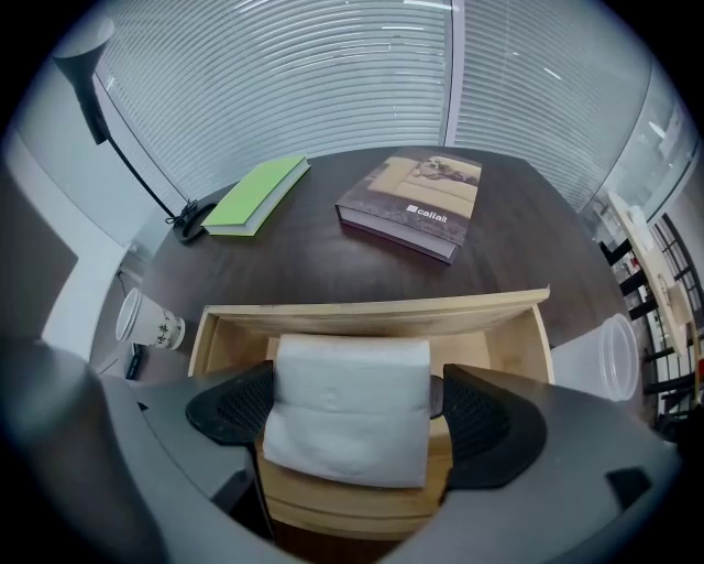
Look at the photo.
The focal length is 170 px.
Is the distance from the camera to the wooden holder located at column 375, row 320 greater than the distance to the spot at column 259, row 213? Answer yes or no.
No
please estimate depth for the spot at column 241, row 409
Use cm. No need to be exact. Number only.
5
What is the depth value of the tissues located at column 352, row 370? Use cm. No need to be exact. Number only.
7
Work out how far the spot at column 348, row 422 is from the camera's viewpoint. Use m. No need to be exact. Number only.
0.07
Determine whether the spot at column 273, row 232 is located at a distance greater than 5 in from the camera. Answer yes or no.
Yes
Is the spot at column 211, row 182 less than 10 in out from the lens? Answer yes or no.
No
